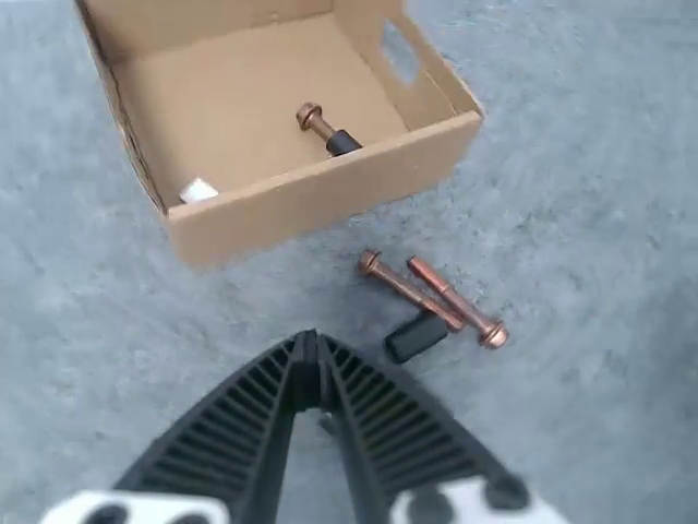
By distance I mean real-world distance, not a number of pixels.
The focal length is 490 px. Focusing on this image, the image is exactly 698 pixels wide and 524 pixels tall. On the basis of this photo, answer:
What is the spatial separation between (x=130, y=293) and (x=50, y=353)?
4.9cm

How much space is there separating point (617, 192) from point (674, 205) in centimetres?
4.7

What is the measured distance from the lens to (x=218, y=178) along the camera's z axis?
12.65 inches

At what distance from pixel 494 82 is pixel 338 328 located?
0.249m

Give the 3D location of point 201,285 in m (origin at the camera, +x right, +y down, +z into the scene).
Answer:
(-0.087, 0.014, 0.291)

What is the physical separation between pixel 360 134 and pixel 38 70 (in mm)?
227

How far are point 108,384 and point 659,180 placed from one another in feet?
1.341

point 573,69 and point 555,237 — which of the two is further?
point 573,69

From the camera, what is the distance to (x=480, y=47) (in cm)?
41.8

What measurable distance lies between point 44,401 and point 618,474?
31.8cm

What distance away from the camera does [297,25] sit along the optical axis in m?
0.394

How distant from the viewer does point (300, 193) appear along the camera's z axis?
266mm

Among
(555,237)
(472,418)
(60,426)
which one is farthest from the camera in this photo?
(555,237)

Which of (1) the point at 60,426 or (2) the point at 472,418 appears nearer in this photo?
(1) the point at 60,426

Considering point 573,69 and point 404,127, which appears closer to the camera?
point 404,127

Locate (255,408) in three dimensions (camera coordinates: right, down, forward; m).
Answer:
(-0.019, 0.030, 0.101)

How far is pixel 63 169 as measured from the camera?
1.014ft

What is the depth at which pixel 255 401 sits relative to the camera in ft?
0.336

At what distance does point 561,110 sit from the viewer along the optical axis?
39.9 centimetres

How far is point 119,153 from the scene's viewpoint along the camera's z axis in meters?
0.320

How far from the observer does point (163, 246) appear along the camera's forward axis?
0.297 metres

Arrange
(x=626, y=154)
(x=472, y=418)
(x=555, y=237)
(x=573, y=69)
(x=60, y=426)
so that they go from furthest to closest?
(x=573, y=69), (x=626, y=154), (x=555, y=237), (x=472, y=418), (x=60, y=426)

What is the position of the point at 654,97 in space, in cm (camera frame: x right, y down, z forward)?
(26.5, -14.1, 42.5)
